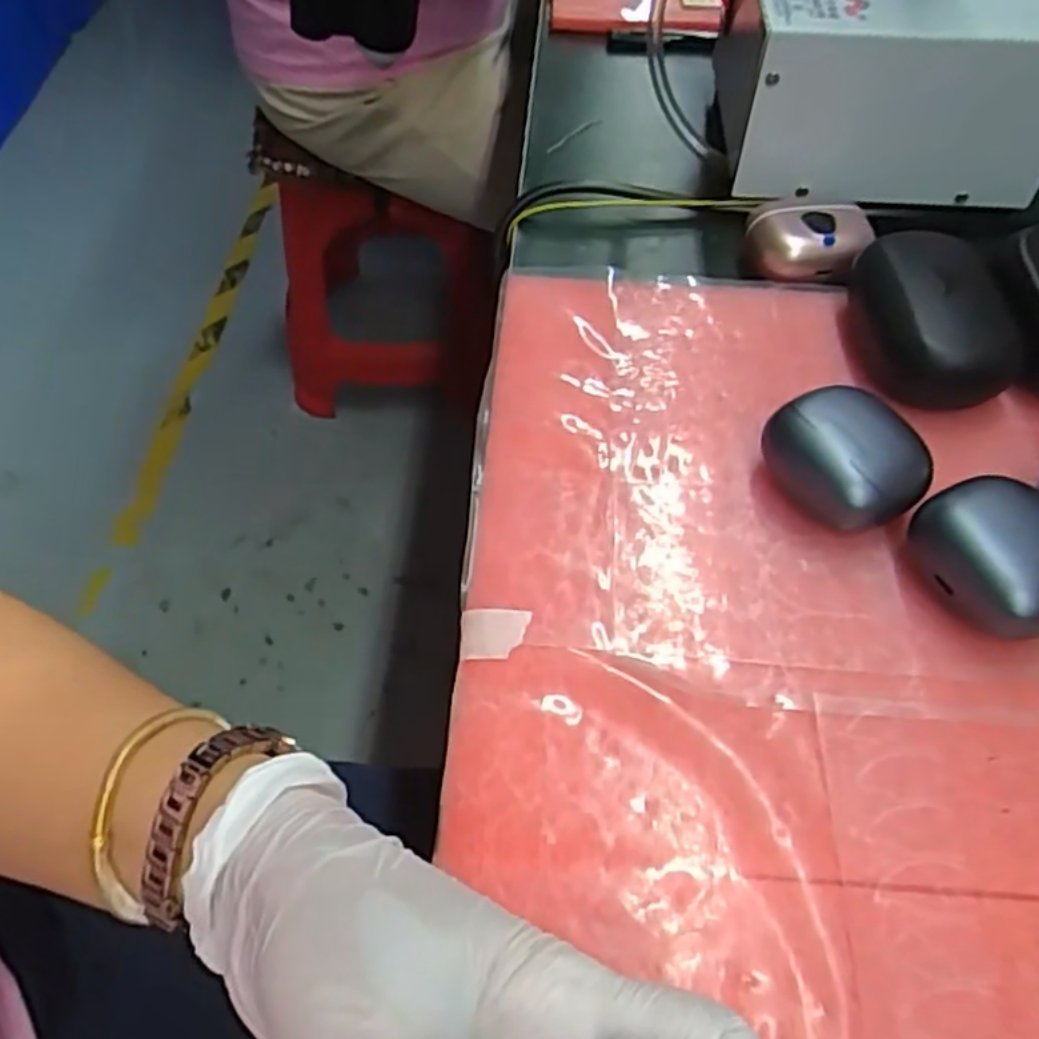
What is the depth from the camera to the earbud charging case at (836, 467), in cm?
31.4
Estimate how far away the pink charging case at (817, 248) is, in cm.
41.4
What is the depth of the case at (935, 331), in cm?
35.9
